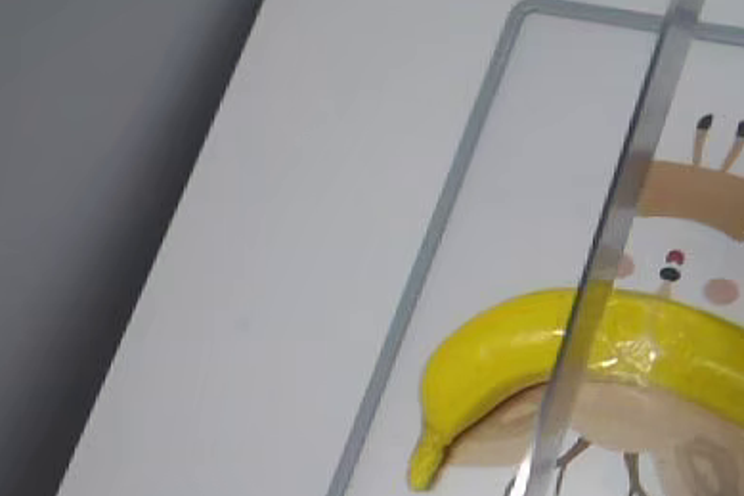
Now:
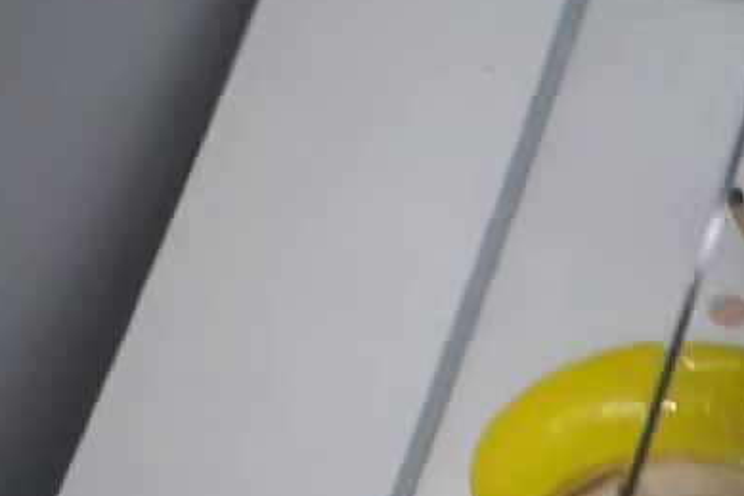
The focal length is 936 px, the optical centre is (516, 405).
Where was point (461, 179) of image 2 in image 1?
[417, 163]
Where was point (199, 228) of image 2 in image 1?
[207, 203]
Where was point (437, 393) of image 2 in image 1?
[396, 331]
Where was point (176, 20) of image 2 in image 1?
[189, 34]
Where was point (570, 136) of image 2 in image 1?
[502, 131]
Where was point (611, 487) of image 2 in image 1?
[525, 400]
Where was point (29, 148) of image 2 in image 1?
[69, 136]
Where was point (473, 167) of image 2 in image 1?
[426, 154]
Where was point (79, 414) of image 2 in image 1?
[105, 355]
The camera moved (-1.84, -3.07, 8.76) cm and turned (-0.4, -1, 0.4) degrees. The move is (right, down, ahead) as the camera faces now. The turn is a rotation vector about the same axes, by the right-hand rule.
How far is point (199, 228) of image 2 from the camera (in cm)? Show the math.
Same point in image 1: (207, 203)
Lens distortion: small
With the camera's turn undone = (207, 203) rotated by (0.4, 1, -0.4) degrees = (223, 199)
Shift in y = 199 - 228 = -29 px
Pixels from centre = 199 - 405 = -206 px
Depth = (focal length · move down - pixels from centre · move ahead) / shift = (936 · (-3.07) - (-206) · 8.76) / (-29) = (-2873.52 - (-1804.56)) / (-29) = -1068.96 / (-29) = 36.9 cm
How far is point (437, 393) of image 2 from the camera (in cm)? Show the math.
Same point in image 1: (396, 331)
Lens distortion: small
With the camera's turn undone = (396, 331) rotated by (0.4, 1, -0.4) degrees = (412, 325)
Shift in y = 325 - 393 = -68 px
Pixels from centre = 325 - 405 = -80 px
Depth = (focal length · move down - pixels from centre · move ahead) / shift = (936 · (-3.07) - (-80) · 8.76) / (-68) = (-2873.52 - (-700.8)) / (-68) = -2172.72 / (-68) = 32.0 cm
